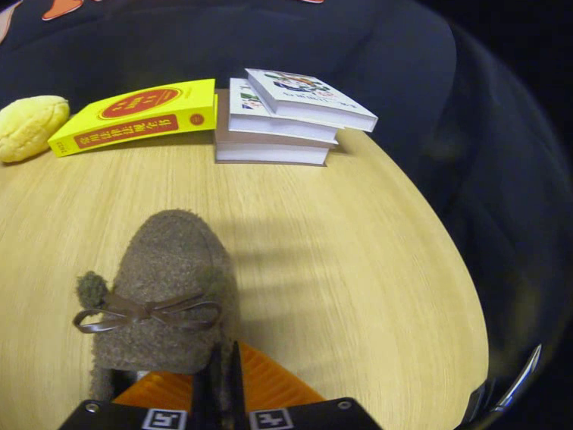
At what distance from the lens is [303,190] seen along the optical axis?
318 millimetres

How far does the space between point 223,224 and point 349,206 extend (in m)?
0.163

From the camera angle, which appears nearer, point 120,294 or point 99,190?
point 120,294

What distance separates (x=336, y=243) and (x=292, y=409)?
21.1cm

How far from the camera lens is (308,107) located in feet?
1.048

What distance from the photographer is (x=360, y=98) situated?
0.649 metres

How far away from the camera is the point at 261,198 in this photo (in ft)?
0.948

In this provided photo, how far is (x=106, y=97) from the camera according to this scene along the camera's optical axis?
45.0cm

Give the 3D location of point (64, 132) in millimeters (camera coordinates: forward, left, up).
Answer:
(254, 327, 171)

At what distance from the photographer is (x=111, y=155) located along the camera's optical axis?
0.964ft

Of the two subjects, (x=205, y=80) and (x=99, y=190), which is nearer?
(x=99, y=190)

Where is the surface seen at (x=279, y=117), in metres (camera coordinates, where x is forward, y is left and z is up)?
(0.318, 0.002, 0.153)

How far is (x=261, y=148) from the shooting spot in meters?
0.336

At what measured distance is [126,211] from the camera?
0.746 ft

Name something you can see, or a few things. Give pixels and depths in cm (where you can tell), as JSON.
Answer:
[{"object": "yellow book", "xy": [140, 117], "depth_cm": 27.5}, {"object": "pale wooden bench", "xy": [349, 266], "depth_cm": 24.3}, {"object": "yellow bun-shaped toy", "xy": [24, 128]}, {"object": "fuzzy brown shoe", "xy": [167, 296], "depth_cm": 10.8}]

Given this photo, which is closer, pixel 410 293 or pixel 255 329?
pixel 255 329

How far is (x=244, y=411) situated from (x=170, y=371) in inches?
1.70

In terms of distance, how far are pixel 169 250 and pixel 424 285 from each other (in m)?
0.270
